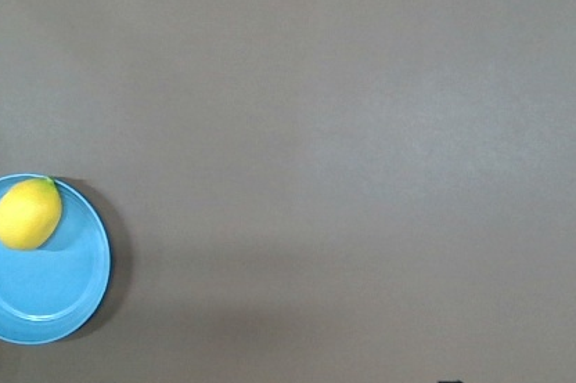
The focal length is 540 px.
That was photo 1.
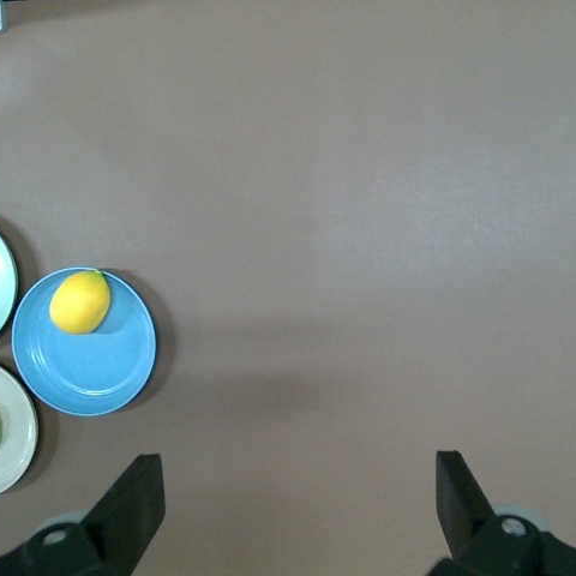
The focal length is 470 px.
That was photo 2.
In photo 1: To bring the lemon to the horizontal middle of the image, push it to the right.
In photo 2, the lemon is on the left.
